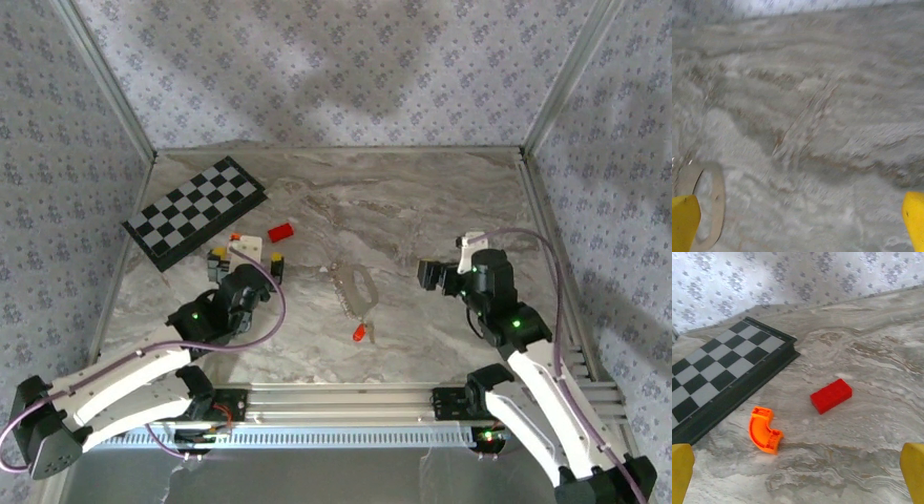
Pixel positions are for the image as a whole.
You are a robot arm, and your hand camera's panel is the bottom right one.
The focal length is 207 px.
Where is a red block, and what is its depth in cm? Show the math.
Pixel: (831, 395)
Endpoints: (814, 405), (849, 385)
Size in the image = √((849 - 814)² + (405 - 385)²) = 40 px
Actual size ≈ 6.6 cm
Distance from the camera = focal length · actual size / size in the image = 207 · 6.6 / 40 = 34.2 cm
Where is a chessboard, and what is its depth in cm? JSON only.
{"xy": [701, 378], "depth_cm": 39.1}
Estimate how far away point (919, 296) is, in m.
0.498
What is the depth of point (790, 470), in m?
0.285
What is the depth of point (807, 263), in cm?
50.7
